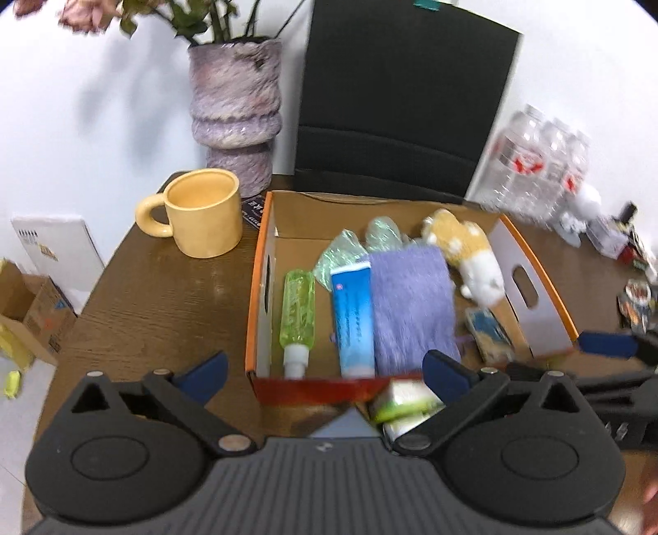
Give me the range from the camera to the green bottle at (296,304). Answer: 311 millimetres.
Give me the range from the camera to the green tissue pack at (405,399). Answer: 203 millimetres.
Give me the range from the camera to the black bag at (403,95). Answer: 318 millimetres.
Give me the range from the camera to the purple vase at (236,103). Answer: 325 millimetres.
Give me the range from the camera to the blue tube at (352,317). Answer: 295 millimetres.
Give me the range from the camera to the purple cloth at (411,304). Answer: 292 millimetres.
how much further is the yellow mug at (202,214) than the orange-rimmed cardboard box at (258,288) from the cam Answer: 62 millimetres.
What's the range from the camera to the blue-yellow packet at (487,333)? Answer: 309 millimetres.
